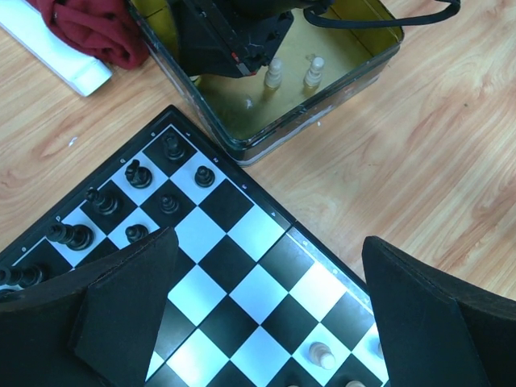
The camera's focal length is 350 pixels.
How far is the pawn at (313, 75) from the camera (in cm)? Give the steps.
Physical span ≈ 2.8 cm
Endpoints: (310, 87), (319, 57)
Apparent span = √((319 − 310)² + (87 − 57)²) = 31 px
Distance = focal length × physical span ÷ apparent span = 350 × 2.8 ÷ 31 = 31.6 cm
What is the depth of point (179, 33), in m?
0.245
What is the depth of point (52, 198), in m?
0.278
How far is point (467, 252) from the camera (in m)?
0.296
